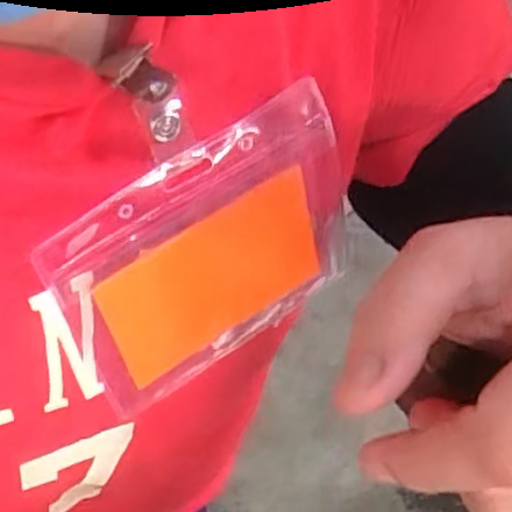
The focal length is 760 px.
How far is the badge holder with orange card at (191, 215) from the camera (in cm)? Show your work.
Edge pixels: (135, 49), (135, 416)
Real size ≈ 11.2 cm
Size in the image = 416 - 49 = 367 px
Depth = focal length * real size / size in the image = 760 * 11.2 / 367 = 23.2 cm
